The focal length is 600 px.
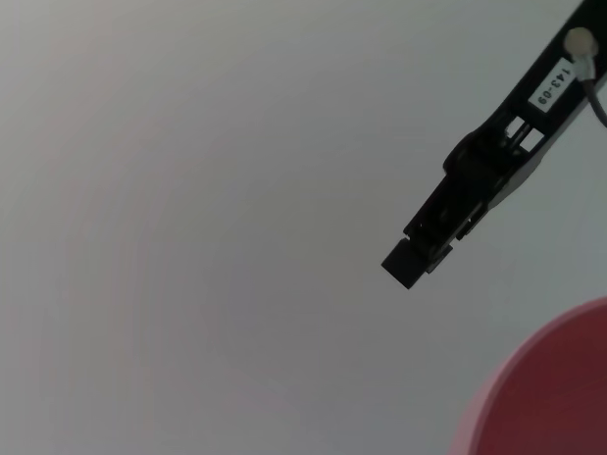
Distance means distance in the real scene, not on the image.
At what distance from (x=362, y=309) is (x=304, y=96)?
0.190 m

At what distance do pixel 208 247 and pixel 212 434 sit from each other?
0.137m

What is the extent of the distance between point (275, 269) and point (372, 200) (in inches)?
3.97

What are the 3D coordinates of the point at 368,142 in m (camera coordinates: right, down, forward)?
(0.055, -0.073, 0.511)

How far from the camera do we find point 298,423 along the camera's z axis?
429mm

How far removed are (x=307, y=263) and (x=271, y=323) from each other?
5.5cm

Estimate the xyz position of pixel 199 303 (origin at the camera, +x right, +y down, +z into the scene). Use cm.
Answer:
(-7.8, 5.7, 44.8)

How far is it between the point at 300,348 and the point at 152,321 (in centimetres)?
11.2

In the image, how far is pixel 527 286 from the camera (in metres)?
0.491

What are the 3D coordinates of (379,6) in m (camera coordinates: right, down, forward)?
(0.069, -0.202, 0.552)

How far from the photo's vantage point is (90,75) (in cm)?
49.7

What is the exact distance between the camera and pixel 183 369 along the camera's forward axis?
1.419 feet

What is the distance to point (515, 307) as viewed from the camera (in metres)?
0.482

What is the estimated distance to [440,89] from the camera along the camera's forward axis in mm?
536

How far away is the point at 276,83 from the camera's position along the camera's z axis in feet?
1.698

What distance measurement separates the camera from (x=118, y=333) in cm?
43.3

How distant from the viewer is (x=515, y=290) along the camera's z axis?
1.598 ft

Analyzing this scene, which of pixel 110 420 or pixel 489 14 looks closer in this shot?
pixel 110 420

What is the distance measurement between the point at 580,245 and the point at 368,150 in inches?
7.75
